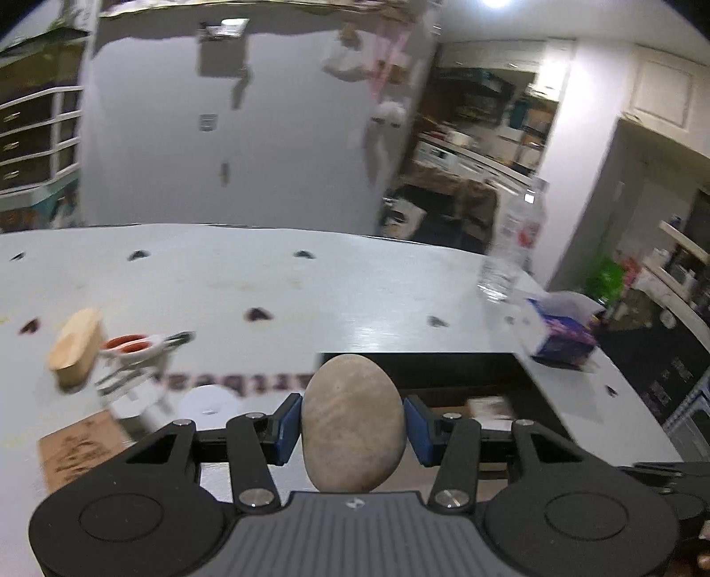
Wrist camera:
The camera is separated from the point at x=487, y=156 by 96.7 inches.
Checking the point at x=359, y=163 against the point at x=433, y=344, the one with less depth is the point at x=433, y=344.
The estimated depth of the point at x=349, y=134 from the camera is 38.3 inches.
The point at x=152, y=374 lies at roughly 10.2 inches from the camera.
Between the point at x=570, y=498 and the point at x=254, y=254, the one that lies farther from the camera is the point at x=254, y=254.
